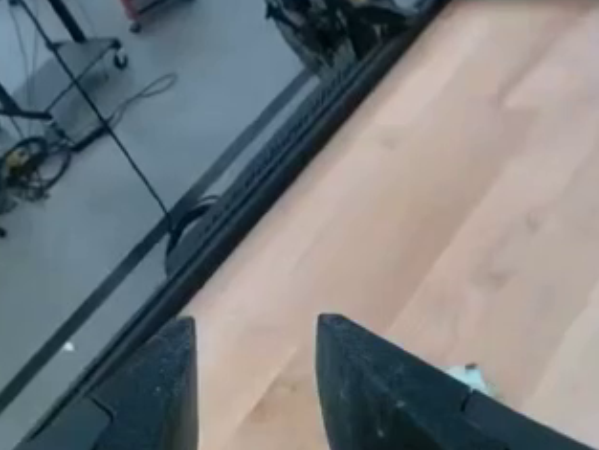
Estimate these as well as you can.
depth to pixel column 167, row 133 ... 8 feet
distance between pixel column 324, row 449 and pixel column 46, row 357 ... 5 feet
pixel column 324, row 449 vs pixel column 46, row 357 closest ... pixel column 324, row 449
